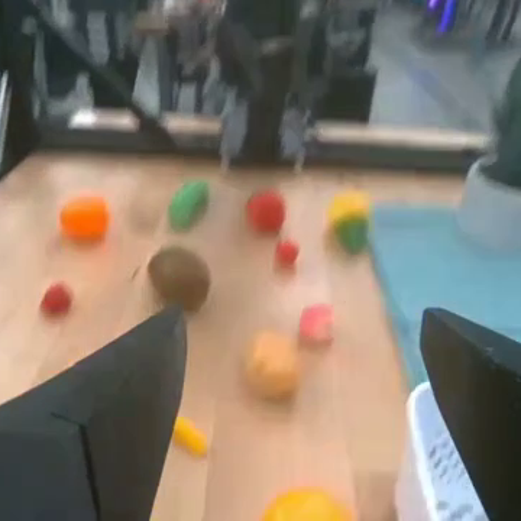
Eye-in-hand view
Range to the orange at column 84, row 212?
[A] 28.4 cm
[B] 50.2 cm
B
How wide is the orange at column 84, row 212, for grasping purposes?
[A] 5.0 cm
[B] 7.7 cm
A
